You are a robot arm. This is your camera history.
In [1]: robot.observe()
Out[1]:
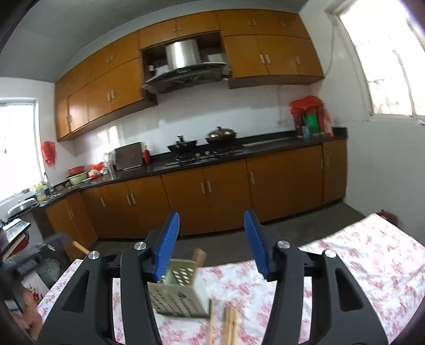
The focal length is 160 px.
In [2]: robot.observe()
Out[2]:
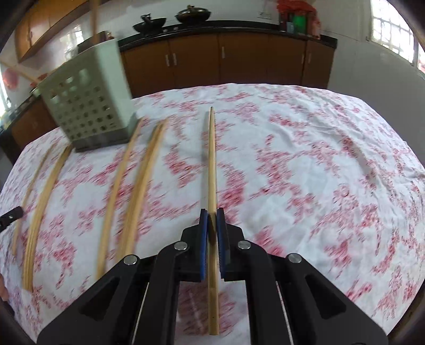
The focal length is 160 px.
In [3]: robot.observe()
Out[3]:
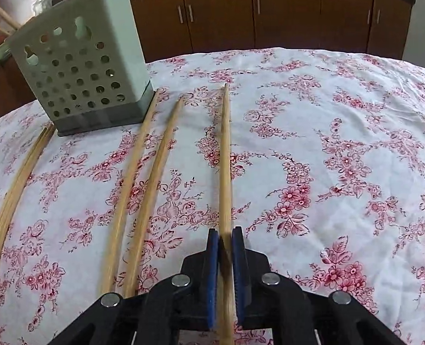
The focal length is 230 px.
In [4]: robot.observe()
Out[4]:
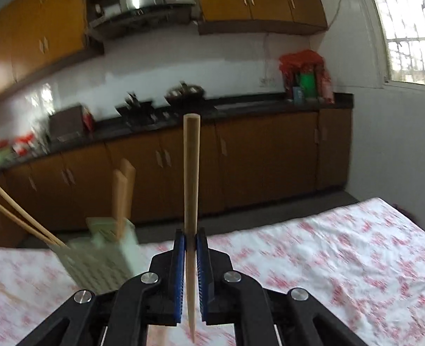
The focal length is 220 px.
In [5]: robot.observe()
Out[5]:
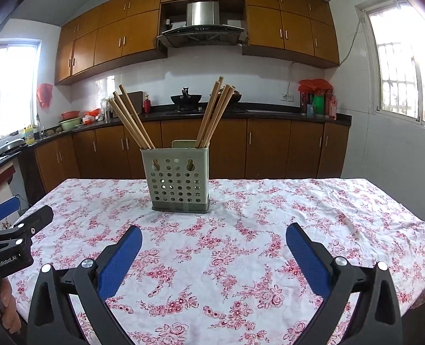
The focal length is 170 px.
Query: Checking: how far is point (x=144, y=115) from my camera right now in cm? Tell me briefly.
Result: Measured from the camera, point (x=144, y=115) is 165 cm away.
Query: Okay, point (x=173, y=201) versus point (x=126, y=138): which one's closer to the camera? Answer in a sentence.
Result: Between point (x=173, y=201) and point (x=126, y=138), the one closer to the camera is point (x=173, y=201).
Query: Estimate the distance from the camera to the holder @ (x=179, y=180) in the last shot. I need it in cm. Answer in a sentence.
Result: Looking through the camera, the holder @ (x=179, y=180) in the last shot is about 34 cm away.
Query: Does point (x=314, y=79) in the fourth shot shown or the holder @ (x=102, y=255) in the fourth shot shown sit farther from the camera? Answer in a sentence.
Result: Between point (x=314, y=79) in the fourth shot shown and the holder @ (x=102, y=255) in the fourth shot shown, the more distant from the lens is point (x=314, y=79) in the fourth shot shown.
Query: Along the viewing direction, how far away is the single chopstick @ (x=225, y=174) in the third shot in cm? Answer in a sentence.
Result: Relative to the camera, the single chopstick @ (x=225, y=174) in the third shot sits at a depth of 16 cm.
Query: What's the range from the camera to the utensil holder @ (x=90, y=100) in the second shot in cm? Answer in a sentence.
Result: In camera coordinates, the utensil holder @ (x=90, y=100) in the second shot has a depth of 15 cm.
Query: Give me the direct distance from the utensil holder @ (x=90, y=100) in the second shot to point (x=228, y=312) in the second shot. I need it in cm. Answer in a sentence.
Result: From the utensil holder @ (x=90, y=100) in the second shot to point (x=228, y=312) in the second shot it is 26 cm.
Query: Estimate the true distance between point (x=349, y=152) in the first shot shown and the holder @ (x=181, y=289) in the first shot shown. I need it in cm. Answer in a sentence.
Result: The distance from point (x=349, y=152) in the first shot shown to the holder @ (x=181, y=289) in the first shot shown is 190 cm.
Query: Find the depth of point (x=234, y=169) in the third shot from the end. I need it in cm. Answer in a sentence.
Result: Point (x=234, y=169) in the third shot from the end is at a depth of 17 cm.
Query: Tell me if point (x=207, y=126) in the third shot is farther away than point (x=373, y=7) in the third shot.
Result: no
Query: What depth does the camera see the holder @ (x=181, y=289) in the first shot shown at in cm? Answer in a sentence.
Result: Measured from the camera, the holder @ (x=181, y=289) in the first shot shown is 22 cm away.
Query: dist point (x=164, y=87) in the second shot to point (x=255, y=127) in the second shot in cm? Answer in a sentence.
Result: The real-world distance between point (x=164, y=87) in the second shot and point (x=255, y=127) in the second shot is approximately 129 cm.
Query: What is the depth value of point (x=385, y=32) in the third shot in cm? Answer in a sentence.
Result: The distance between the camera and point (x=385, y=32) in the third shot comes out to 100 cm.
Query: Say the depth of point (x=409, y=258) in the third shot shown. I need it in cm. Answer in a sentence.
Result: The distance from the camera to point (x=409, y=258) in the third shot shown is 10 cm.
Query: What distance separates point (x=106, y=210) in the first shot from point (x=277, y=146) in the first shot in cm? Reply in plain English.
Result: Straight-line distance, point (x=106, y=210) in the first shot to point (x=277, y=146) in the first shot: 191 cm.
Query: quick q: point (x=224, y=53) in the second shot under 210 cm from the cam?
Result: yes
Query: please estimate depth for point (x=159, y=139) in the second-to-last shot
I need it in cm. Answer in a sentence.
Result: Along the camera's viewing axis, point (x=159, y=139) in the second-to-last shot is 139 cm out.
